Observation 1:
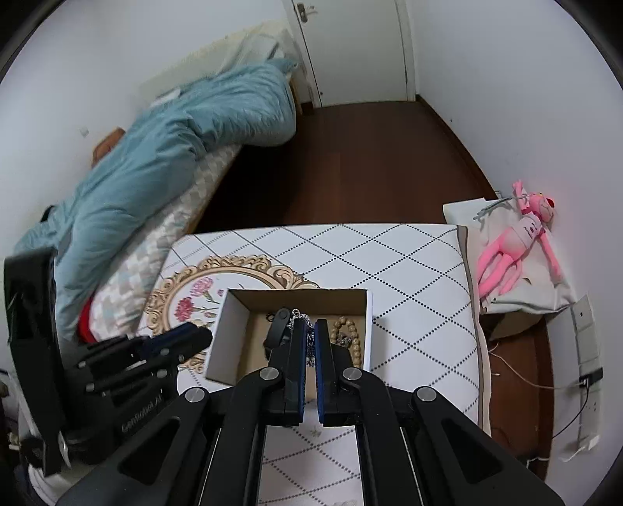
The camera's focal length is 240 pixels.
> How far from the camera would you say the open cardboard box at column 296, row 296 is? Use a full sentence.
The distance from the camera to the open cardboard box at column 296, row 296 is 280 mm.
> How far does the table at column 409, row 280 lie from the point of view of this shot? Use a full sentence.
From the viewpoint of this photo, the table at column 409, row 280 is 315 mm away.
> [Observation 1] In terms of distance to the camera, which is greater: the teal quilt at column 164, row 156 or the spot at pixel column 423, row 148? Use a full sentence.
Of the teal quilt at column 164, row 156 and the spot at pixel column 423, row 148, the camera is farther from the spot at pixel column 423, row 148.
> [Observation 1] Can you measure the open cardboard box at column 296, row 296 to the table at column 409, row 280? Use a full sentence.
The distance of the open cardboard box at column 296, row 296 from the table at column 409, row 280 is about 159 mm.
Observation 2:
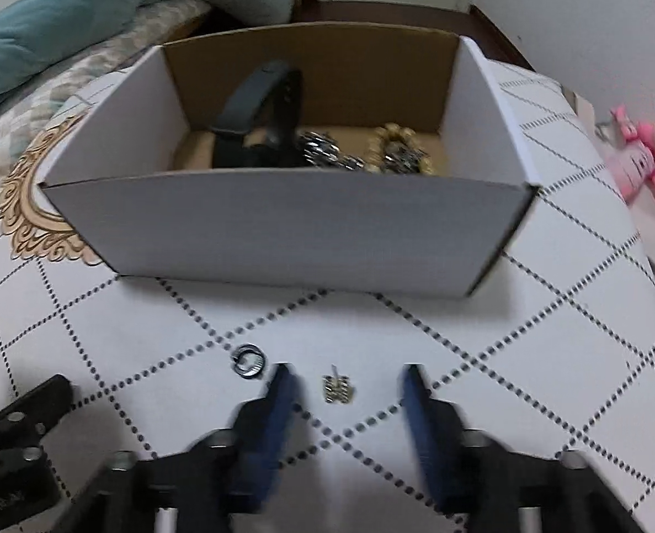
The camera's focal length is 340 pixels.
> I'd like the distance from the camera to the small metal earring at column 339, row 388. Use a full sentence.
The camera sees the small metal earring at column 339, row 388 at a depth of 123 mm.
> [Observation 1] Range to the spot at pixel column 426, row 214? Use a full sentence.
The photo places the spot at pixel column 426, row 214 at a depth of 927 mm.
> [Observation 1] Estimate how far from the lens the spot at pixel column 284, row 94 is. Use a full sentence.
The depth of the spot at pixel column 284, row 94 is 1111 mm.
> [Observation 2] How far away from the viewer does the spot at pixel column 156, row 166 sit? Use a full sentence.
The photo places the spot at pixel column 156, row 166 at a depth of 178 mm.
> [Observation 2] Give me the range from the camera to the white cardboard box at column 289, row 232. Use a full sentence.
From where the picture was taken, the white cardboard box at column 289, row 232 is about 111 mm away.
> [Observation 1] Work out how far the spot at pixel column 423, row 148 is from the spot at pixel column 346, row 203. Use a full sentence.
From the spot at pixel column 423, row 148 to the spot at pixel column 346, row 203 it is 664 mm.
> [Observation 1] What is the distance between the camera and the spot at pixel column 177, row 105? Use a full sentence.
The spot at pixel column 177, row 105 appears at a camera distance of 879 mm.
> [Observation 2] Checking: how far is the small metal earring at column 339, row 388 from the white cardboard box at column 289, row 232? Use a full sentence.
The small metal earring at column 339, row 388 and the white cardboard box at column 289, row 232 sit about 60 mm from each other.
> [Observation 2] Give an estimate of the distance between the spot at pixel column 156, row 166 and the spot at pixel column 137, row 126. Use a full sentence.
Measured in 3D, the distance from the spot at pixel column 156, row 166 to the spot at pixel column 137, row 126 is 31 mm.
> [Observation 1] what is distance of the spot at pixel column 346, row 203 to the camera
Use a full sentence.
From the lens, the spot at pixel column 346, row 203 is about 1056 mm away.
